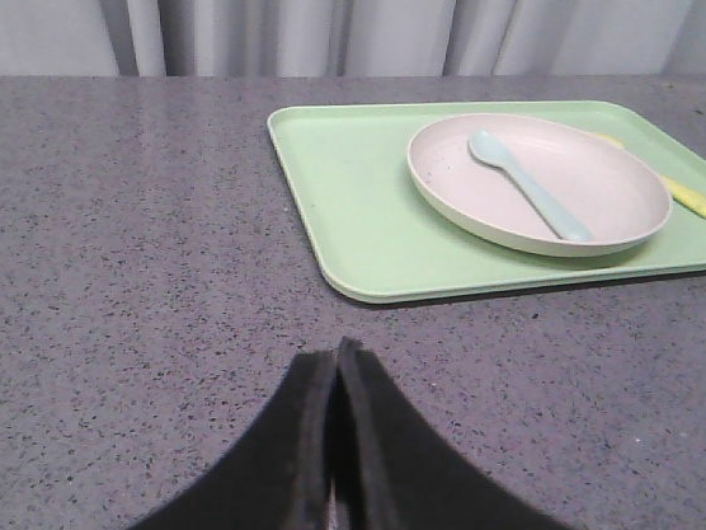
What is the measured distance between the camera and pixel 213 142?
0.52 m

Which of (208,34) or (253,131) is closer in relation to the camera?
(253,131)

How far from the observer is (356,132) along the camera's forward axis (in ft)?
1.83

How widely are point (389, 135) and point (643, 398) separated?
0.31 meters

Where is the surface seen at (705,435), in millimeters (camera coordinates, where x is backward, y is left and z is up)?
(-329, -180, -87)

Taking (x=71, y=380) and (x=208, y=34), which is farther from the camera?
(x=208, y=34)

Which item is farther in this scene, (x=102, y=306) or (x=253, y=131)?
(x=253, y=131)

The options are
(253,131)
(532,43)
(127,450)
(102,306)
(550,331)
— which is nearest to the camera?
(127,450)

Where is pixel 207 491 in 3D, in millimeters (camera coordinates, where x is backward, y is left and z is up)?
(-72, 17, -26)

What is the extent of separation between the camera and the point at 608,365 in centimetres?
36.2

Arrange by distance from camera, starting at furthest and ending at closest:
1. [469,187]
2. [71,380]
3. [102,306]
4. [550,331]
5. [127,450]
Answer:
[469,187]
[550,331]
[102,306]
[71,380]
[127,450]

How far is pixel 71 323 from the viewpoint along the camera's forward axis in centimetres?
34.1

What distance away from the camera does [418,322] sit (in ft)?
1.23

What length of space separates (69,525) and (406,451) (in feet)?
0.74

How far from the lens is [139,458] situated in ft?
0.92

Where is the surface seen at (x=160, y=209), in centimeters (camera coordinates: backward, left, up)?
(-43.5, 13.6, 3.9)

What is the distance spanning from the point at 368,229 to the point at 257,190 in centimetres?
9.4

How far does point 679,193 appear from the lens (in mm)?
518

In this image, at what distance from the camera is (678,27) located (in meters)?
0.77

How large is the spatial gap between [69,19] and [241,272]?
0.35 metres

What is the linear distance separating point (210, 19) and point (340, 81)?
0.478 feet

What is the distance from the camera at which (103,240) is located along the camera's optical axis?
0.40m

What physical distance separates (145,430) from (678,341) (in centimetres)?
30.9
